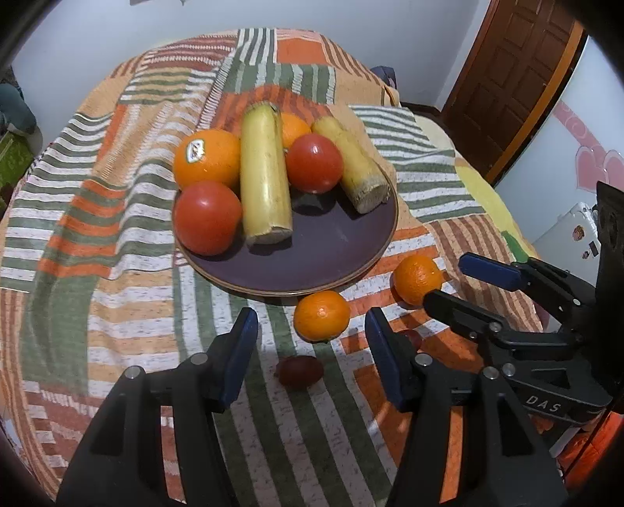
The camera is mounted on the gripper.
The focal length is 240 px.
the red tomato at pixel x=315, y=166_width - 4.1 cm
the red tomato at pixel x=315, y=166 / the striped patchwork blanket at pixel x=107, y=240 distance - 20.0 cm
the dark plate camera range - 18.3 cm
